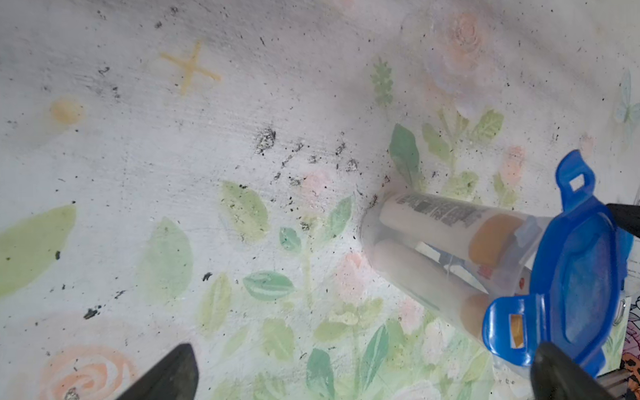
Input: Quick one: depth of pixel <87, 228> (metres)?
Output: 0.202 m
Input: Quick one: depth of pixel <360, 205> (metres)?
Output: 0.277 m
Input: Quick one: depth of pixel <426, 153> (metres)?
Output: 0.301 m
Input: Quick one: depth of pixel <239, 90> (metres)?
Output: 0.222 m
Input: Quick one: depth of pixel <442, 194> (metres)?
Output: 0.318 m
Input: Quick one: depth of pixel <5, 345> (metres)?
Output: 0.197 m
